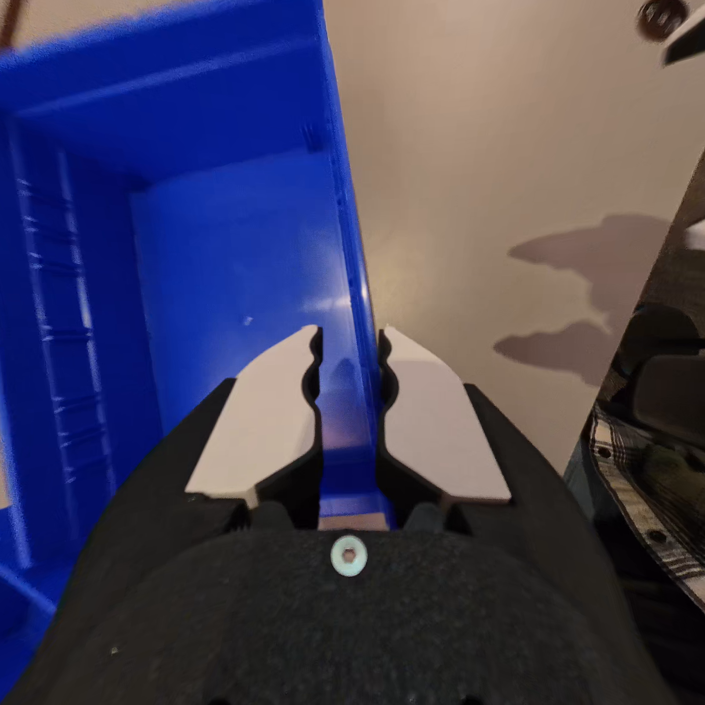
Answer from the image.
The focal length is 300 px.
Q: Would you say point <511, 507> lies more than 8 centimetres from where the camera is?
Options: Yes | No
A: No
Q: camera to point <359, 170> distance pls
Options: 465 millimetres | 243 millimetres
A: 243 millimetres
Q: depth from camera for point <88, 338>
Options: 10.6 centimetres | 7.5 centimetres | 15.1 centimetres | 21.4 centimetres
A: 21.4 centimetres
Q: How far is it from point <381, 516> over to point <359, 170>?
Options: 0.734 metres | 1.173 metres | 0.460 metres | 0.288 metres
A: 0.288 metres
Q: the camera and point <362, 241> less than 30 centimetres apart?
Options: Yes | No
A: Yes
